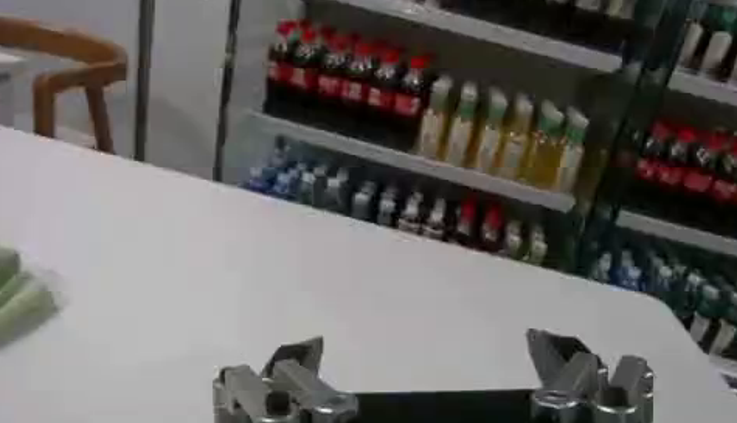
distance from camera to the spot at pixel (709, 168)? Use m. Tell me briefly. Estimated at 1.23 m.
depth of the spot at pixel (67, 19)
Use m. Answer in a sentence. The spot at pixel (67, 19) sits about 2.08 m away.
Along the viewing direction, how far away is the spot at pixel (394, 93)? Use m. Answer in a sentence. It's about 1.33 m away.
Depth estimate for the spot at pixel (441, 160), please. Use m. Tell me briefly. Approximately 1.36 m.
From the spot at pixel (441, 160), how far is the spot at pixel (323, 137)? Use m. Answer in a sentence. It comes to 0.31 m.
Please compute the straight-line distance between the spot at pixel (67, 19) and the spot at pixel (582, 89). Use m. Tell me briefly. Somewhere around 1.90 m.
